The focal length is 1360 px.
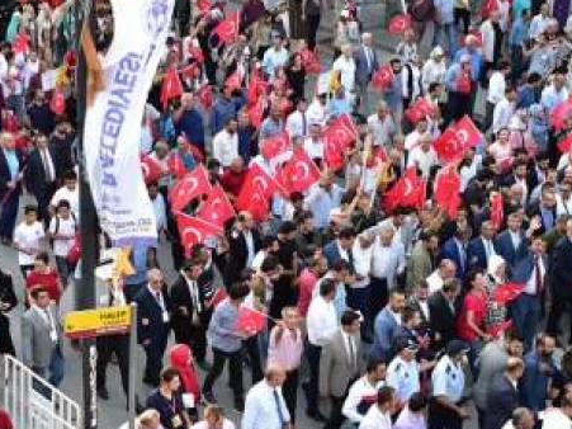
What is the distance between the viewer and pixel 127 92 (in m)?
10.1

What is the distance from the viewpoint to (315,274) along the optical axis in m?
13.0

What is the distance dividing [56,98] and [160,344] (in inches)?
267

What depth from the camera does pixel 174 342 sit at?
46.2 ft

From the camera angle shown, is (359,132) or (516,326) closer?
(516,326)

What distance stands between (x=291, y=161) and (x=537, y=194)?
2747 millimetres

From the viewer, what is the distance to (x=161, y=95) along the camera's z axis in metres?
19.4

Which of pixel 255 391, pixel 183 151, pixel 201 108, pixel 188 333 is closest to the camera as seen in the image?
pixel 255 391

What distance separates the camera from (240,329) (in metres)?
12.5

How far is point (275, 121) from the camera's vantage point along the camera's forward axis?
17.0 metres

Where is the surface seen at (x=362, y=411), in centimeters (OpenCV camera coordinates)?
(62, 162, 1132)

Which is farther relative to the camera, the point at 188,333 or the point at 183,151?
the point at 183,151

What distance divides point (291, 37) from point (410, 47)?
11.7 feet

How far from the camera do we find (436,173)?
641 inches

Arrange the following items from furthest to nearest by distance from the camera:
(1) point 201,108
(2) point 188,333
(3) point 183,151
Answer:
(1) point 201,108
(3) point 183,151
(2) point 188,333

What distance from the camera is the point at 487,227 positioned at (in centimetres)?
1397

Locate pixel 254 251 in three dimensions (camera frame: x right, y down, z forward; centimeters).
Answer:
(-34, 40, 1457)

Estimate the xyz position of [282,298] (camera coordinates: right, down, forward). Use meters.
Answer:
(-0.04, 0.85, 13.81)

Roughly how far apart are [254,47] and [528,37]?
451 centimetres

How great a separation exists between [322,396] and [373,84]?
304 inches

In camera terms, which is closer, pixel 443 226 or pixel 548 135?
pixel 443 226

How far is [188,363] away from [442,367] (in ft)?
7.06

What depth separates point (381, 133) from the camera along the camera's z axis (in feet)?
56.8
